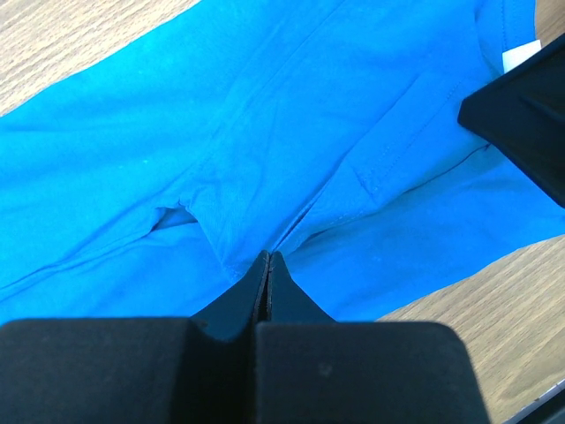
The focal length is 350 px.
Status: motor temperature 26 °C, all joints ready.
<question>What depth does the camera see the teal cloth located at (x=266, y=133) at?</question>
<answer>192 mm</answer>
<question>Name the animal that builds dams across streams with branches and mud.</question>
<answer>The beaver</answer>
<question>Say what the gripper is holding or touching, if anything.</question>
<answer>Possibly the blue fabric</answer>
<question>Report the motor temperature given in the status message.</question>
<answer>26 °C</answer>
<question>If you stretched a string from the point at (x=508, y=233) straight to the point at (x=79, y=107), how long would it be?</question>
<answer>259 mm</answer>
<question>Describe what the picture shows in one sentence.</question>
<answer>A black gripper is positioned over a bright blue piece of fabric, possibly a garment, lying on a wood-grain surface.</answer>
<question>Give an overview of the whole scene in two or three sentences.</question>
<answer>A bright blue piece of fabric, which looks like a garment, is spread with some folds across a light wood-grain surface. Black gripper parts fill the bottom of the view, and another dark, angular object reaches in from the right. A small white piece is visible near the upper right, beside the dark object.</answer>
